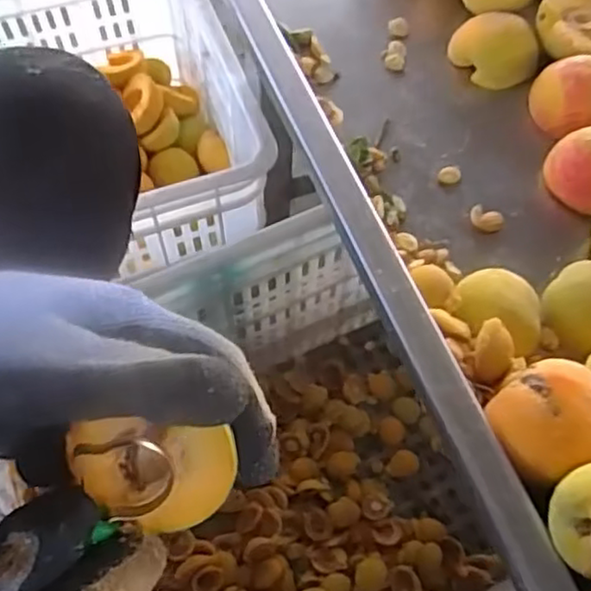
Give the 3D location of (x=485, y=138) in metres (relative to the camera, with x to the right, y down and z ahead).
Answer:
(0.132, -0.109, 0.479)

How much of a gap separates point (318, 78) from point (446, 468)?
1.514ft

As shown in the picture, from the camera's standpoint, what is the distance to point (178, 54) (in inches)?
35.48

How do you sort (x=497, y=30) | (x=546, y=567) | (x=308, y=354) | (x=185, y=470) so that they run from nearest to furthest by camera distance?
(x=185, y=470), (x=546, y=567), (x=497, y=30), (x=308, y=354)

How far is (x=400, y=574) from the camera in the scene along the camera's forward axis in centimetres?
67.6

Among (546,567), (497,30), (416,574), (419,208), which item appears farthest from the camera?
(416,574)

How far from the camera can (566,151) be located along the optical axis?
440 mm

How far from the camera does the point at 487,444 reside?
1.039 ft

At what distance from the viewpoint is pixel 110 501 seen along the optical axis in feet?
0.807

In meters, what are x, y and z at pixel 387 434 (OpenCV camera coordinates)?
(0.106, 0.159, 0.777)

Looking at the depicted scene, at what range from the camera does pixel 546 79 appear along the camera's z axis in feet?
1.548

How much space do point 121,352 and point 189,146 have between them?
0.665 m

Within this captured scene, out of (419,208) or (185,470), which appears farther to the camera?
(419,208)

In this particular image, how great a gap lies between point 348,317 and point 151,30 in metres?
0.451

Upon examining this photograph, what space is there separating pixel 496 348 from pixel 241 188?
35.0cm

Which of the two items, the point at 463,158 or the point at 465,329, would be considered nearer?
the point at 465,329

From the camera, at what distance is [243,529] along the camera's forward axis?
662 millimetres

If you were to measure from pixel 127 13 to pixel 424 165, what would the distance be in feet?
1.803

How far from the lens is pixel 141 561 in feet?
0.776

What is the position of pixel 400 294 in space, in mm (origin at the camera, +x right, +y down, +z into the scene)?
(55, 0, 357)

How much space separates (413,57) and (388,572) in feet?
1.577

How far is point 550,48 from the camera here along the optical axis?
0.485 m

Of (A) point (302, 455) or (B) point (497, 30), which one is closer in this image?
(B) point (497, 30)
